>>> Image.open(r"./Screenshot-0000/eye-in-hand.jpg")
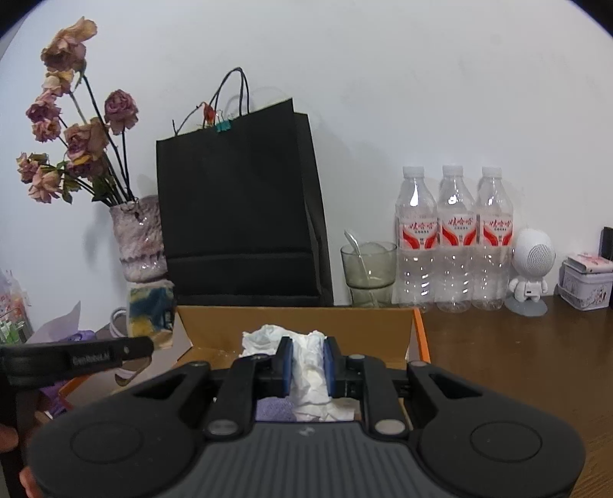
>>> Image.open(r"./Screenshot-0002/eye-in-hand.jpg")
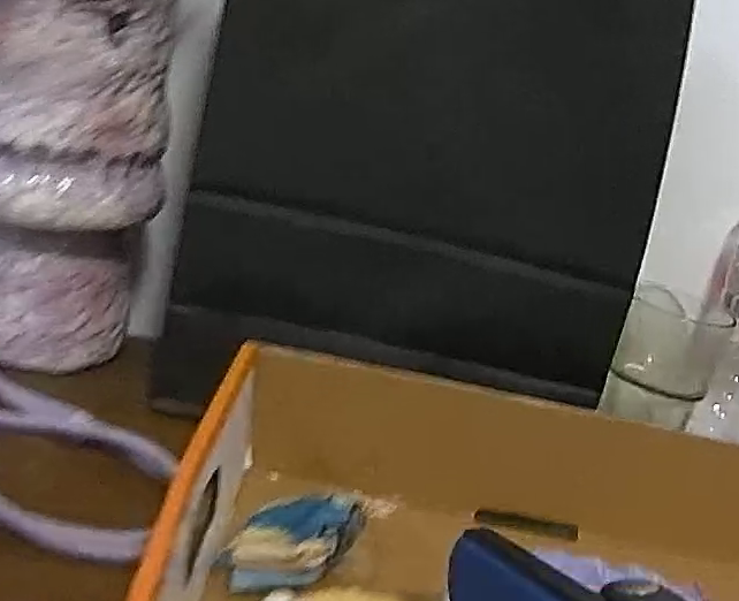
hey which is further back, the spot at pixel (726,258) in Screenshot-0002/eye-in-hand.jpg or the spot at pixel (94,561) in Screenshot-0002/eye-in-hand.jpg the spot at pixel (726,258) in Screenshot-0002/eye-in-hand.jpg
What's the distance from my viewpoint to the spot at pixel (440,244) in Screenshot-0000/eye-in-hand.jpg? roughly 39.1 centimeters
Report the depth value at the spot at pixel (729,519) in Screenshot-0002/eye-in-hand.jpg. roughly 45.3 centimeters
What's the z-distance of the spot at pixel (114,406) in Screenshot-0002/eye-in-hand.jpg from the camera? roughly 48.0 centimeters
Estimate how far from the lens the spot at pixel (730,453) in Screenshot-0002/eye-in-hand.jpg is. roughly 44.3 centimeters
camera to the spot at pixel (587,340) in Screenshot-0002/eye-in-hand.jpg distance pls roughly 48.5 centimeters
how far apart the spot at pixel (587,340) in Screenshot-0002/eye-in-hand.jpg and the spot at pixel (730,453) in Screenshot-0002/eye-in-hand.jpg roughly 10.5 centimeters
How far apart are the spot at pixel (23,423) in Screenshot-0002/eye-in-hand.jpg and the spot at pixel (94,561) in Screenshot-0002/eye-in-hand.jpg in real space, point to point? roughly 11.4 centimeters
